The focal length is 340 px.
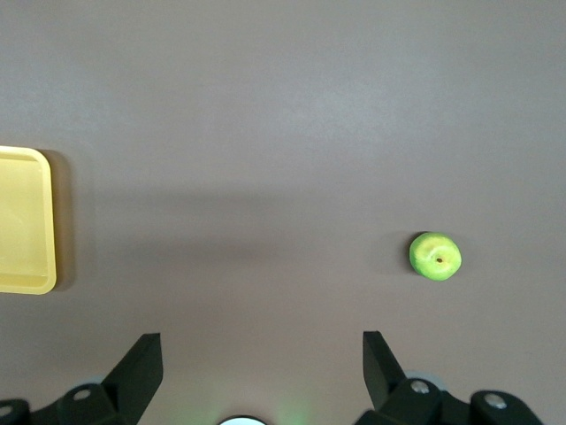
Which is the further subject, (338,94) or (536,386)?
(536,386)

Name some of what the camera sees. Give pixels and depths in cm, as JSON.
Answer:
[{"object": "yellow-green apple", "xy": [434, 256], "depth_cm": 55.9}]

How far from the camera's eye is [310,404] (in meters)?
0.687

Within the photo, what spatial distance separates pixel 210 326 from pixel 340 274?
26.9cm

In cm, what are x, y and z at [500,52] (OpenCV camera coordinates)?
(35.2, -26.2, 55.2)

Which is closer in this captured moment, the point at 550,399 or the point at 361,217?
the point at 361,217

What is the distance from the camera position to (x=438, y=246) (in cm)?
56.0

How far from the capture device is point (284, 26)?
21.71 inches

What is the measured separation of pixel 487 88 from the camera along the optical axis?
0.563 meters

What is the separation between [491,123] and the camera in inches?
22.61

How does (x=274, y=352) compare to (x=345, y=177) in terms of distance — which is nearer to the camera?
(x=345, y=177)

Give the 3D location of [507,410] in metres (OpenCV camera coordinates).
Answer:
(0.060, 0.053, 0.091)

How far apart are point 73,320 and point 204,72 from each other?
20.98 inches

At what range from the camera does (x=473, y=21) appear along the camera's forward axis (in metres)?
0.544

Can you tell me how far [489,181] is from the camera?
23.36 inches

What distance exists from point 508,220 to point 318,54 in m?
0.441

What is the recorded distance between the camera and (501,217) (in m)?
0.606

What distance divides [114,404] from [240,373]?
621mm
